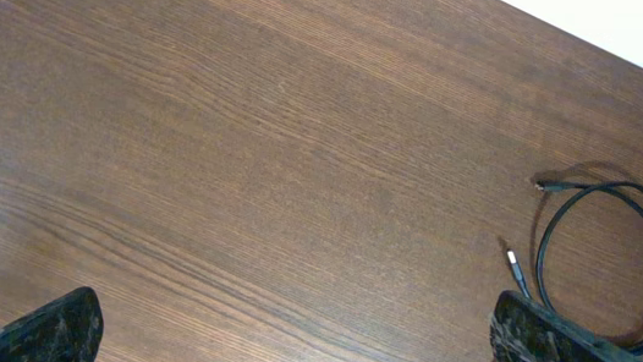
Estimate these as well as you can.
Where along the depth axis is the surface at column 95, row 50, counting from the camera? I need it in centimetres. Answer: 36.5
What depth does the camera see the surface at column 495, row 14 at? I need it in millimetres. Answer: 449
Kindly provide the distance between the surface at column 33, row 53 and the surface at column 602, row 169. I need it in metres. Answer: 0.599
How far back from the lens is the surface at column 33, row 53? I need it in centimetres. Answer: 35.4
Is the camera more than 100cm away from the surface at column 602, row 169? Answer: No.
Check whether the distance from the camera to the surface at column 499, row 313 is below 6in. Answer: Yes.
